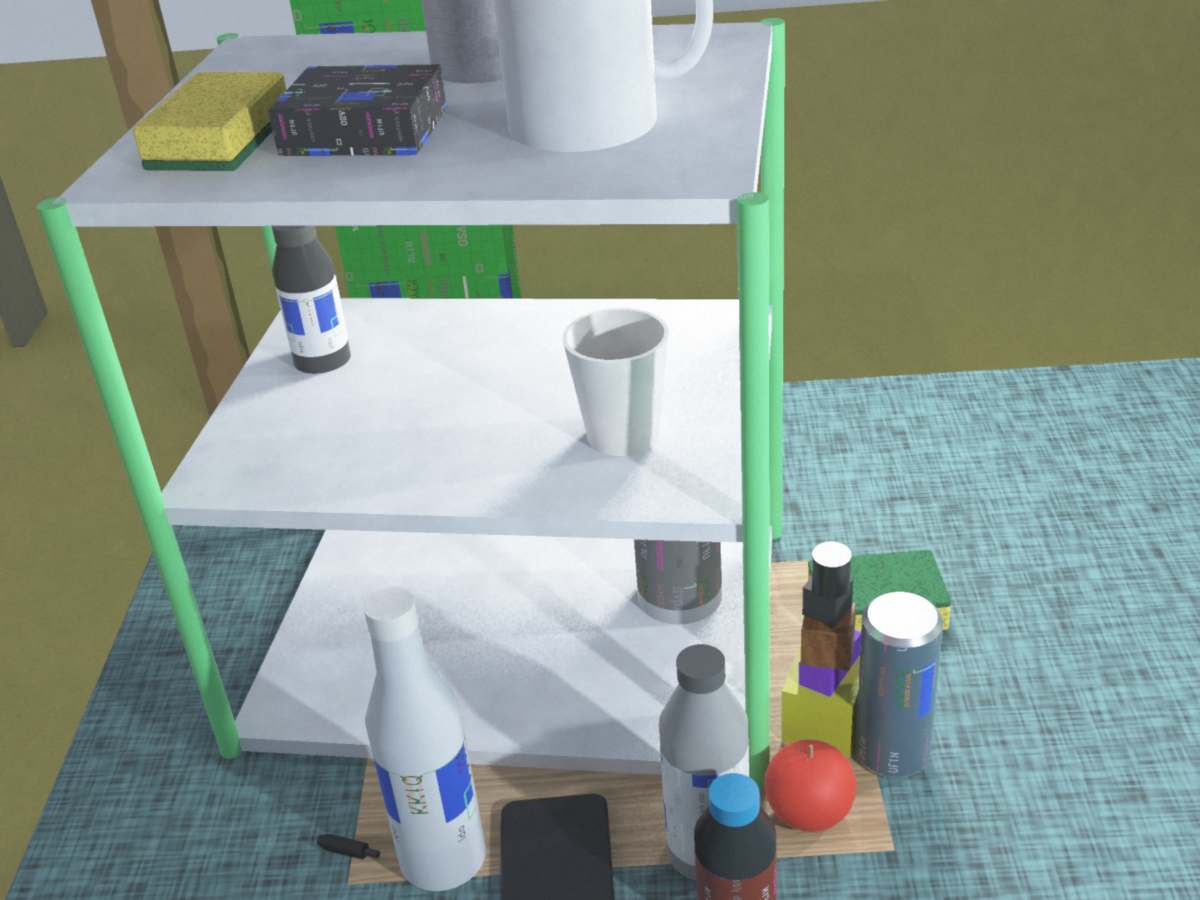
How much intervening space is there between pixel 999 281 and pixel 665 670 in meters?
2.592

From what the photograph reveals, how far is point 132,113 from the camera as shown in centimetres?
270.8

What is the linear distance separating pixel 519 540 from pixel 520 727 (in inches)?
8.72

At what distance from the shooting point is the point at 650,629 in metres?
1.096

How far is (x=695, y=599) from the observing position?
3.561ft

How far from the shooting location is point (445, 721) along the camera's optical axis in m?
0.851

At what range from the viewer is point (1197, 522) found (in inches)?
46.36

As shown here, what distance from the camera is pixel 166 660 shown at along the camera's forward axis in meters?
1.130

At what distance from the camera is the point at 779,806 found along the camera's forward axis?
3.015ft

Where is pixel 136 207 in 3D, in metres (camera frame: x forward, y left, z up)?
(0.775, 0.262, 0.137)

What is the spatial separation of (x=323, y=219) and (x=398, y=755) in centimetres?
32.9

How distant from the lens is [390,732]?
33.15 inches

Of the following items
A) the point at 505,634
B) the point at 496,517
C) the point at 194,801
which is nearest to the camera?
the point at 496,517

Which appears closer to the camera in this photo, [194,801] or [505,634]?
[194,801]

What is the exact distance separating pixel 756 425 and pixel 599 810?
0.326 meters

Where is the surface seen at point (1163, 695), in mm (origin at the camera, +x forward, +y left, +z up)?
(1019, -419, -182)

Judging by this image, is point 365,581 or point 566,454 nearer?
point 566,454

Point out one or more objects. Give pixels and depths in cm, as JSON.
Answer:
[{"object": "sponge", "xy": [209, 122], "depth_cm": 79.3}]
